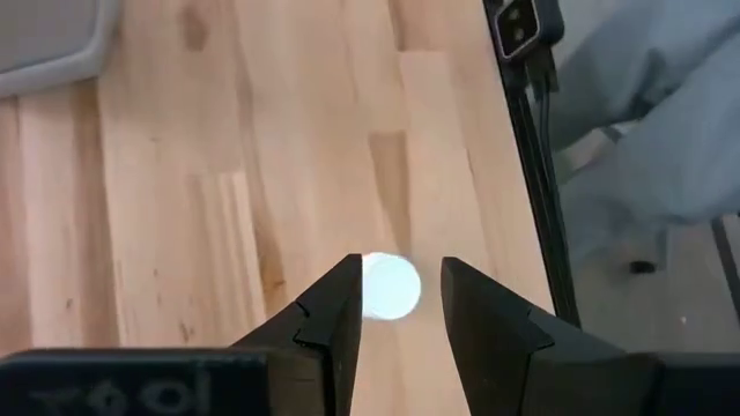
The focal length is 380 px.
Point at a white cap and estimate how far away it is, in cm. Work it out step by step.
Position in the image: (387, 287)
Opposite edges: (391, 253), (391, 319)
Size in the image = 319 - 253 = 66 px
True size ≈ 3.9 cm
Distance from the camera = focal length · true size / size in the image = 380 · 3.9 / 66 = 22.5 cm
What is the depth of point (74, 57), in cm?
23.4
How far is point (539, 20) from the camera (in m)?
0.292
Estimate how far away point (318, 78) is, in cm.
30.8
